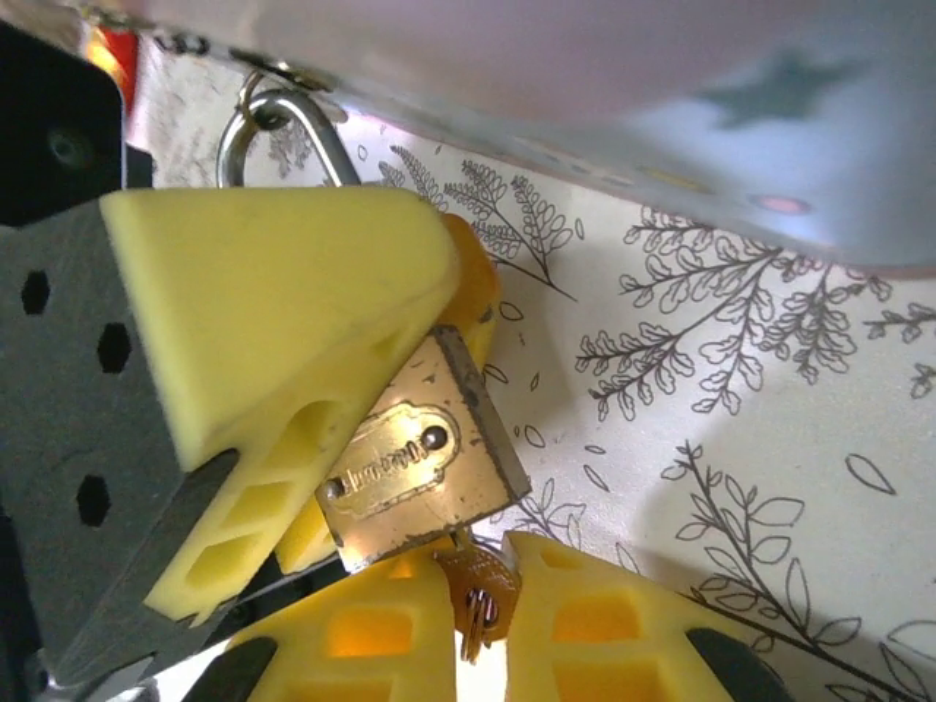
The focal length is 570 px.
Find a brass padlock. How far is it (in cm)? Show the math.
Pixel: (417, 468)
Endpoints: (322, 484), (493, 407)
Apparent size = √((493 - 322)² + (484 - 407)²) = 188 px
Physical size ≈ 2.6 cm
Depth = focal length × physical size / apparent size = 570 × 2.6 / 188 = 7.9 cm
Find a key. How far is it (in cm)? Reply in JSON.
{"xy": [476, 587], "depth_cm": 8.1}
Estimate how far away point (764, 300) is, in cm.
7.5
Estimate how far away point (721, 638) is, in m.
0.061
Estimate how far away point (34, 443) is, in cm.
6.9
